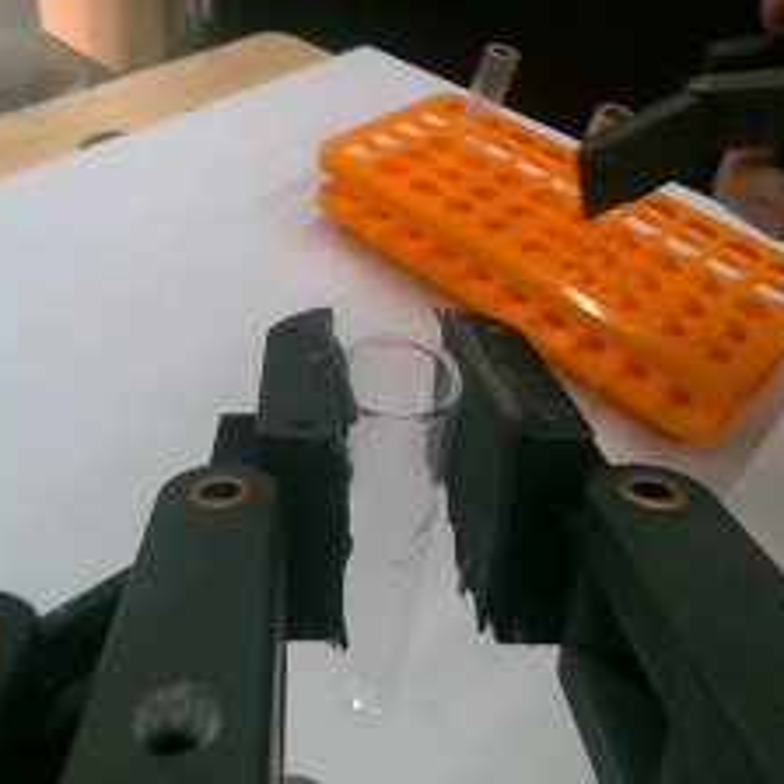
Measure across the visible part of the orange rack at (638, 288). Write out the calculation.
Actual size ≈ 23.9 cm
Edges: (370, 122), (772, 371)
Apparent size = √((772 - 370)² + (371 - 122)²) = 473 px
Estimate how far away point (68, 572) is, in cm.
26.3
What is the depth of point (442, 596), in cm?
27.3
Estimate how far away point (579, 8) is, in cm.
108.6
